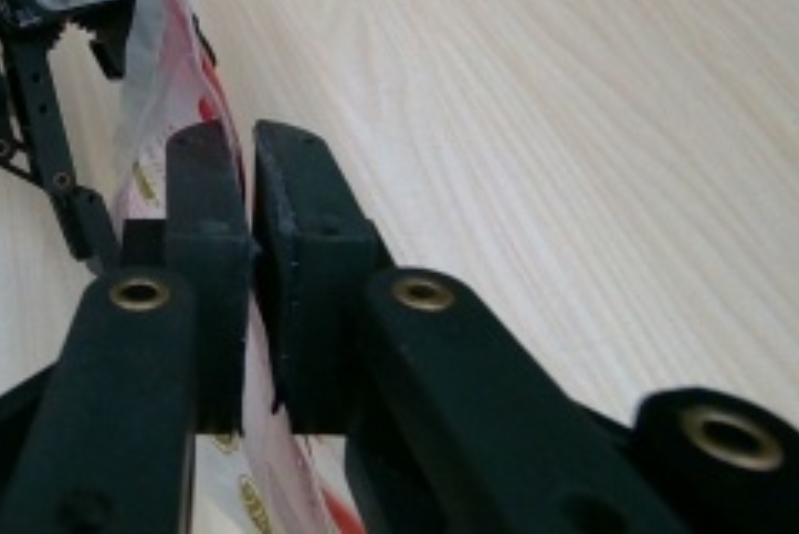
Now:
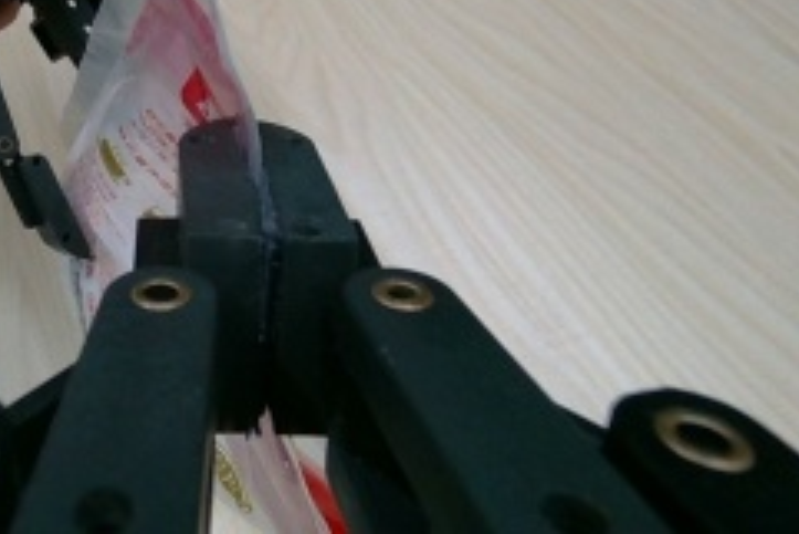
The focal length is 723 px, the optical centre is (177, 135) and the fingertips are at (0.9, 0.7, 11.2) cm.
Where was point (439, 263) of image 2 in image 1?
[465, 256]
